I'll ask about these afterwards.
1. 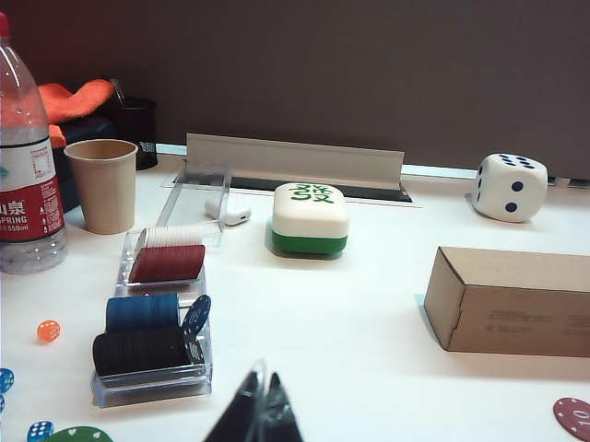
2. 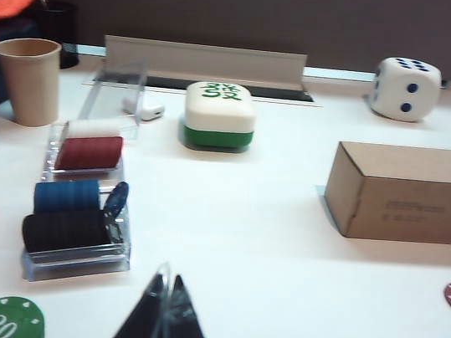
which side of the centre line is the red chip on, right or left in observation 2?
Left.
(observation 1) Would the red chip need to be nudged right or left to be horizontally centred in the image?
Left.
